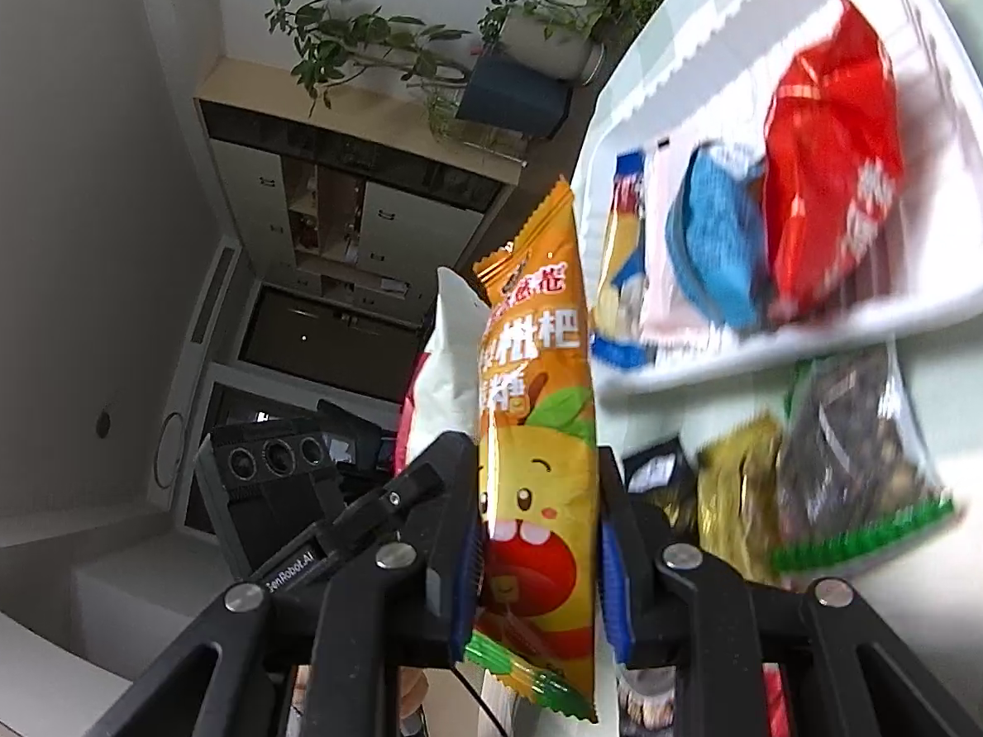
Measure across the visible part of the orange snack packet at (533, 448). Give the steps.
Actual size ≈ 2.3 cm
Opposite edges: (479, 448), (595, 449)
Size in the image = √((595 − 479)² + (449 − 448)²) = 116 px
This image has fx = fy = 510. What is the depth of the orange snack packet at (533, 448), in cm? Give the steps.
Depth = focal length × actual size ÷ size in the image = 510 × 2.3 ÷ 116 = 10.1 cm
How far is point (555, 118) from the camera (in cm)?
233.0
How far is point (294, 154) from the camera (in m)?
2.964
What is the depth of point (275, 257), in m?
4.497
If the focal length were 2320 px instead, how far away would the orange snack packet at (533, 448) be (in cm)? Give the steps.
Depth = focal length × actual size ÷ size in the image = 2320 × 2.3 ÷ 116 = 46.0 cm
